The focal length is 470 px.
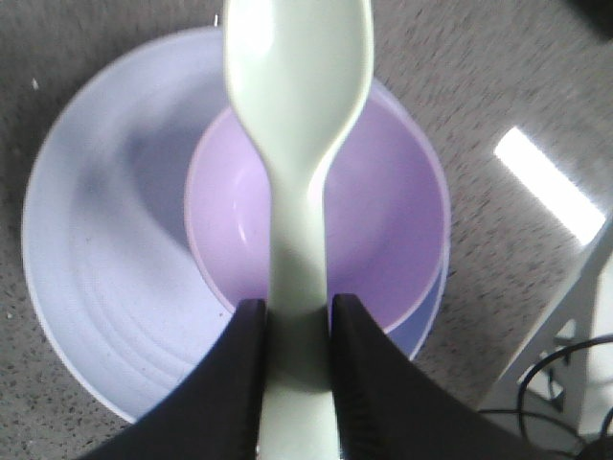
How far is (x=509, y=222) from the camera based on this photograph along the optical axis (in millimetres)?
310

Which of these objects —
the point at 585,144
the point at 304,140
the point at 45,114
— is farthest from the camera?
the point at 585,144

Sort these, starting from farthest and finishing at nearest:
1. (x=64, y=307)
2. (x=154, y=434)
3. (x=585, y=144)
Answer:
(x=585, y=144) → (x=64, y=307) → (x=154, y=434)

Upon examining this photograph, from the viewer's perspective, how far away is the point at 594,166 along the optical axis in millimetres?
332

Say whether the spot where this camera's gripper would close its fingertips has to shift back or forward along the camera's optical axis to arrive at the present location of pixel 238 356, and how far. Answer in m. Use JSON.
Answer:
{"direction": "back", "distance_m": 0.034}

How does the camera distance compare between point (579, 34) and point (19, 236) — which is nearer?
point (19, 236)

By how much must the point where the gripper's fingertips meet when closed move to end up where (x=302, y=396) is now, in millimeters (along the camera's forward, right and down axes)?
(-21, 1, 9)

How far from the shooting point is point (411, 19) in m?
0.31

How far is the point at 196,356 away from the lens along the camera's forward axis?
0.24m

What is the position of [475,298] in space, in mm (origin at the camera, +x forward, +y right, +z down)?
(297, 113, 56)

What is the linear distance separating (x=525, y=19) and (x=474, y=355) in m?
0.23

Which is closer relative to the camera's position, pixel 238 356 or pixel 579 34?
pixel 238 356

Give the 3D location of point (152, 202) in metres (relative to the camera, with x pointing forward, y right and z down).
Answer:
(0.245, -0.074, -0.003)

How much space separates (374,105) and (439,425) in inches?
8.14

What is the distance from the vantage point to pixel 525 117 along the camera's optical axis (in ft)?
1.05

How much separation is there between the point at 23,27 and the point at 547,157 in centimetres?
32.6

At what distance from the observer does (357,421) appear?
0.07 meters

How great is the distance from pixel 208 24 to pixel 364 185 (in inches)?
5.05

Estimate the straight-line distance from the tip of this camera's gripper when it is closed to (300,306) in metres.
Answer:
0.01

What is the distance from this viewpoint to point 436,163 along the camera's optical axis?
248mm

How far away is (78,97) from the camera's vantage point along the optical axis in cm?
22.3

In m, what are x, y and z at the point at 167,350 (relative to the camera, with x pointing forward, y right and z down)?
(0.237, -0.064, 0.071)

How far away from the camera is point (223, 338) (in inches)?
3.63

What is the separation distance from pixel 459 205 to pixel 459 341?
0.277ft

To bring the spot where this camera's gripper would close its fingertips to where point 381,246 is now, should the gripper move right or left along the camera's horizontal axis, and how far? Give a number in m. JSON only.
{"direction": "right", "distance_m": 0.048}

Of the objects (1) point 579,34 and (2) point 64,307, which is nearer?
(2) point 64,307
